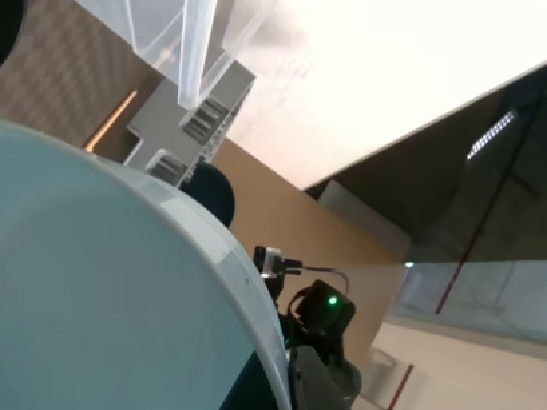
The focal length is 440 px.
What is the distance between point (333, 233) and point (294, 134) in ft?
1.421

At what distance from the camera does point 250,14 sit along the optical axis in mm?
229

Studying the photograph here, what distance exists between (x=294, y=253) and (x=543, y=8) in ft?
2.981

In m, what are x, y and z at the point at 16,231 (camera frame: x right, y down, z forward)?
(-0.066, 0.007, 0.112)

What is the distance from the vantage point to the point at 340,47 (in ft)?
2.116

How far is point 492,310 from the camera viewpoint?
2465 mm

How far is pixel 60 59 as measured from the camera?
30.4cm

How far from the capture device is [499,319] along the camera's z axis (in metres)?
2.407

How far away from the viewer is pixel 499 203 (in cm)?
255.6

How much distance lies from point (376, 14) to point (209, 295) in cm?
53.7

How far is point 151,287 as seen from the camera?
11.3 cm

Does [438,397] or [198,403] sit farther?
[438,397]

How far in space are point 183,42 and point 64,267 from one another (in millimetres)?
76

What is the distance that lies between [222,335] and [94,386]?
0.042m

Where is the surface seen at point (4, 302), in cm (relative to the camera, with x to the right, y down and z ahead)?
(-7.3, 2.7, 11.8)

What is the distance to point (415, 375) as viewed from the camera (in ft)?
9.308

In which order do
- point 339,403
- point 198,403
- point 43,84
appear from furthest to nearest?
point 43,84 → point 198,403 → point 339,403

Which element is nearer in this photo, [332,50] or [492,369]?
[332,50]

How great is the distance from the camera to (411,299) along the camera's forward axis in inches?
123.40

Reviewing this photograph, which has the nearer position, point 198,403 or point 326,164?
point 198,403

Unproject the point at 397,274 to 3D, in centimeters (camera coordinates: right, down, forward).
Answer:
(40.0, 22.4, 138.6)

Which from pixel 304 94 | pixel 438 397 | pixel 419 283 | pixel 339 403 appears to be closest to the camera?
pixel 339 403

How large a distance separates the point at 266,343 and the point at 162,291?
0.048 m
